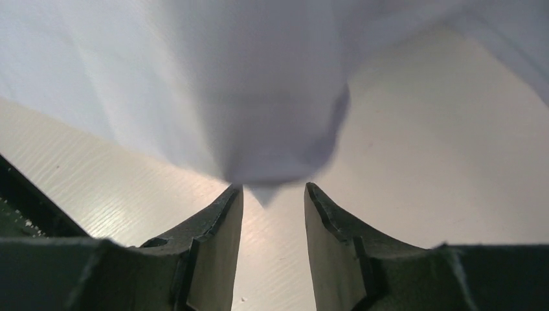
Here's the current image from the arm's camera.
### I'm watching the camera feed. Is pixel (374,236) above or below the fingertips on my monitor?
below

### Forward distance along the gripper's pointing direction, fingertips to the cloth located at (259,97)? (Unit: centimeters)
9

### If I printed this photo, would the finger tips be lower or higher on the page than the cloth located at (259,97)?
lower

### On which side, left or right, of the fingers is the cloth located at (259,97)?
left

